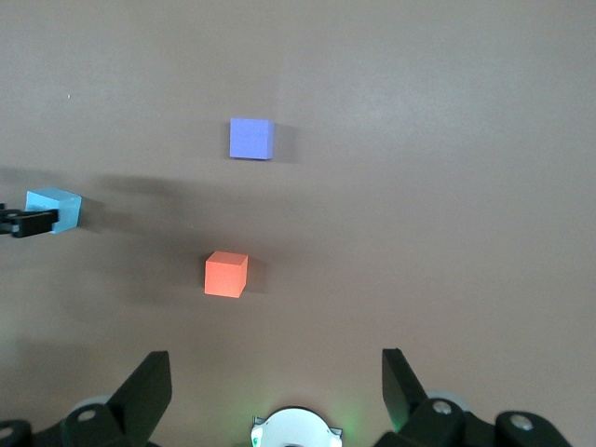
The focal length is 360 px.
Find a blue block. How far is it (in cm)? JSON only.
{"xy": [48, 197], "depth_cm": 62.1}
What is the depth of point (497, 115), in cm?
58.2
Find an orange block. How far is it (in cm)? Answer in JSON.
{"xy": [224, 267], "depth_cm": 62.1}
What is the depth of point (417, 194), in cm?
62.2
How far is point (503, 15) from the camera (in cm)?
54.9
